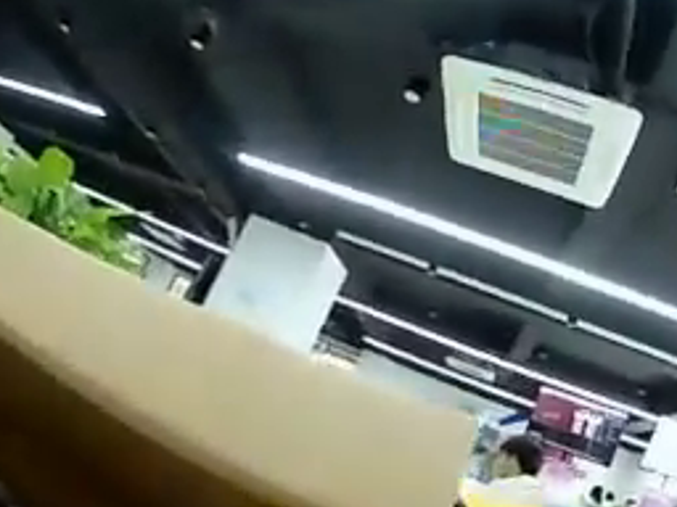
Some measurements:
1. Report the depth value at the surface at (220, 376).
0.11 meters
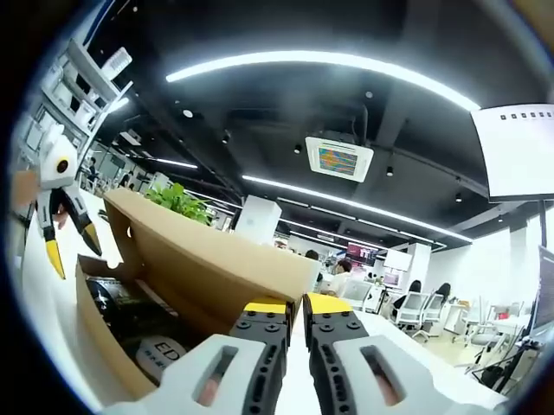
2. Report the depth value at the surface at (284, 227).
5.37 meters
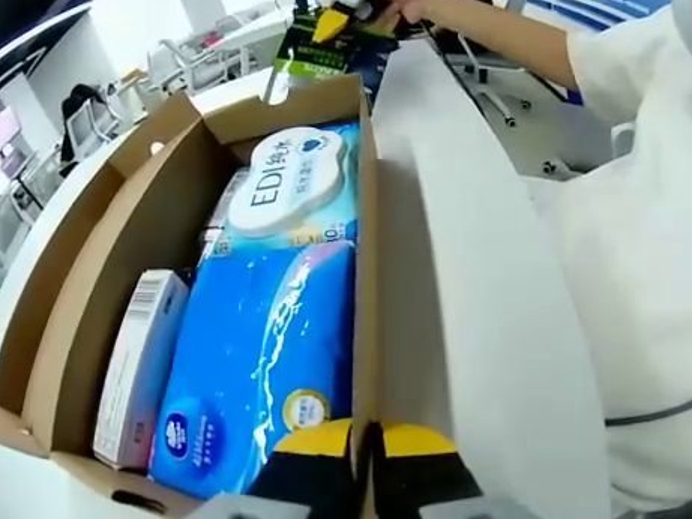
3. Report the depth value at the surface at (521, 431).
0.13 meters
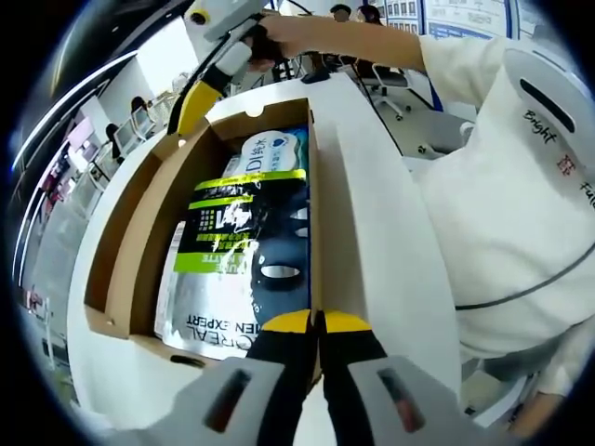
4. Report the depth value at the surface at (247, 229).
0.16 meters
